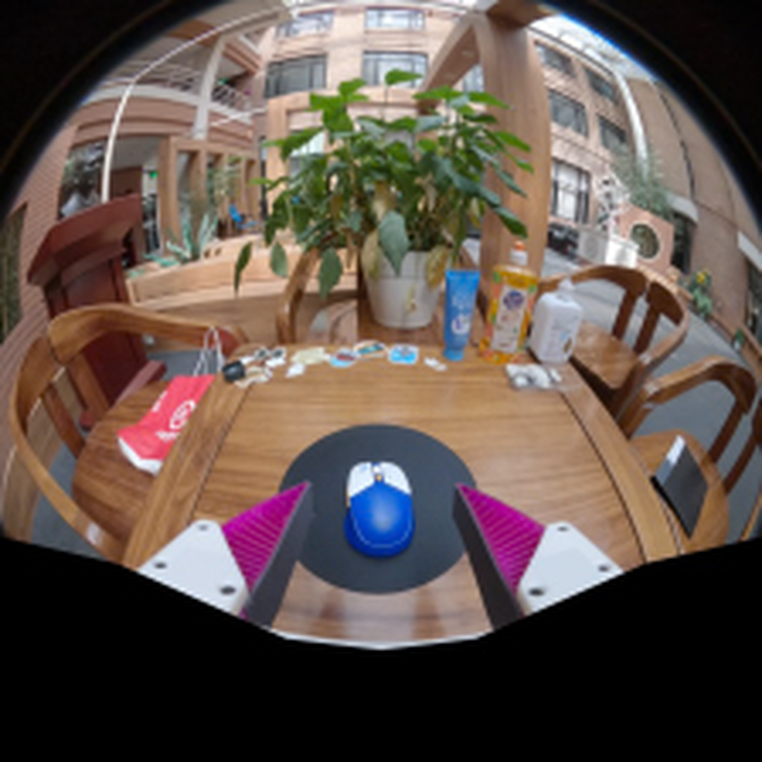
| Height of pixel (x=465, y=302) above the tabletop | 11 cm |
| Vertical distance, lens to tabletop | 27 cm |
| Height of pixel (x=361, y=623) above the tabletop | 0 cm |
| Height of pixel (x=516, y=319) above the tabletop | 9 cm |
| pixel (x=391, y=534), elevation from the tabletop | 3 cm |
